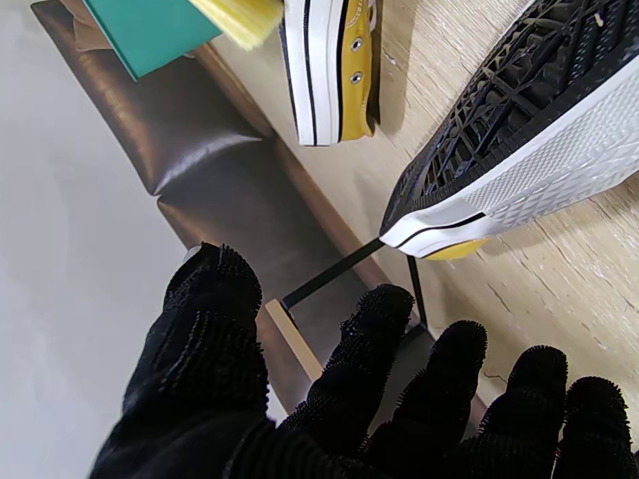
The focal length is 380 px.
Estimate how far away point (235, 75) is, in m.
0.645
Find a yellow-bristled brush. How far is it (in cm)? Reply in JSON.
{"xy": [240, 5], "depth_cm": 19.1}
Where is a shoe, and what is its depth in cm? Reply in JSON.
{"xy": [329, 23], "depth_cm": 21.6}
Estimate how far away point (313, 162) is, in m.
0.552
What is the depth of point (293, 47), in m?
0.230
